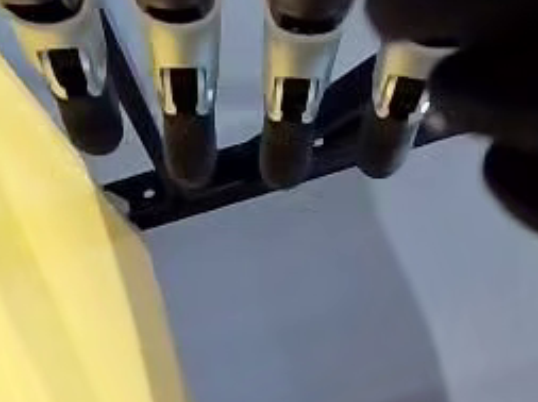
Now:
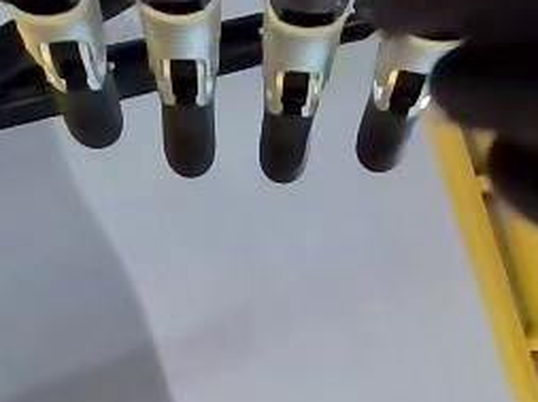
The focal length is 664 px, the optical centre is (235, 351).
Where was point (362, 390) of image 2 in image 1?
out of view
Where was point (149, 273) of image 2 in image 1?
[448, 318]
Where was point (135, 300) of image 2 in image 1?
[430, 345]
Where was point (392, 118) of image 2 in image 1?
on the gripper
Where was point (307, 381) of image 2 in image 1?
out of view
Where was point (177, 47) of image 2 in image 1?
on the gripper
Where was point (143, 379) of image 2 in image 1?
out of view
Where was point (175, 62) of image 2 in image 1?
on the gripper
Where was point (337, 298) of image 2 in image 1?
out of view
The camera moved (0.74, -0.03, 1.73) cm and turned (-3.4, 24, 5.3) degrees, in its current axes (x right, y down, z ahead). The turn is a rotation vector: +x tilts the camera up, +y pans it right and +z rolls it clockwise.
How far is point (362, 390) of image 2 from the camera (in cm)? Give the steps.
Match in image 1: out of view, so can't triangulate
Depth by eye ≈ 86.6 cm
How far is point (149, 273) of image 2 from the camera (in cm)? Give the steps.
Match in image 1: (448, 318)
Lens distortion: small
Without the rotation = (448, 318) rotated by (3.4, -24, -5.3) degrees = (158, 274)
Disparity in x = 158 − 149 = 9 px, too small to triangulate
Depth by eye ≈ 78.2 cm
